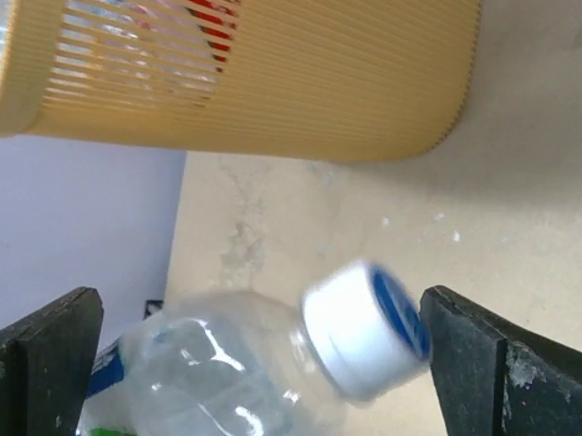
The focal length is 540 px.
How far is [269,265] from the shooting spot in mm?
583

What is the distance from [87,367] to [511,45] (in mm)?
345

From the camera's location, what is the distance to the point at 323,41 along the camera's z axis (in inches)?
12.09

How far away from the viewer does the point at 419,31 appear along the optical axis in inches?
14.04

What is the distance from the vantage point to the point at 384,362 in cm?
12.7

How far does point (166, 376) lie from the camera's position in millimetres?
135

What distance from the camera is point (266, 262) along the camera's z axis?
58.7 cm

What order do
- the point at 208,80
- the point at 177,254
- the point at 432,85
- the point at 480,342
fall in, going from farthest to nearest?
1. the point at 177,254
2. the point at 432,85
3. the point at 208,80
4. the point at 480,342

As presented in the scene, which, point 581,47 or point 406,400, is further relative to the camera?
point 406,400

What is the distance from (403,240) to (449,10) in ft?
0.558

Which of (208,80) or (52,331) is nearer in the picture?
(52,331)

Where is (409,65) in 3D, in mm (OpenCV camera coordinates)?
(76, -99, 355)

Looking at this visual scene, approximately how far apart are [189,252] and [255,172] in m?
0.191

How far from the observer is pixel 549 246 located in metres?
0.337

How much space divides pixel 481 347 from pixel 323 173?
0.416 metres

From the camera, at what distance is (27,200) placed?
69.9cm

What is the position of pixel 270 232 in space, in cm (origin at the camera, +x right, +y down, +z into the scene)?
(-2.3, 1.7, 58.5)

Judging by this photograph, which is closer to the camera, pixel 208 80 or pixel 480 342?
pixel 480 342

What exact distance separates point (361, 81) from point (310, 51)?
0.046 meters

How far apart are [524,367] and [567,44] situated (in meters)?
0.308

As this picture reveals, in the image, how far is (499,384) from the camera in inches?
4.00

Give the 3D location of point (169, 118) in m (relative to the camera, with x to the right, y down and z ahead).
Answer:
(-0.065, -0.053, 0.285)

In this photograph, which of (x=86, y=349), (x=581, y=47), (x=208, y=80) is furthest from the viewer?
(x=581, y=47)
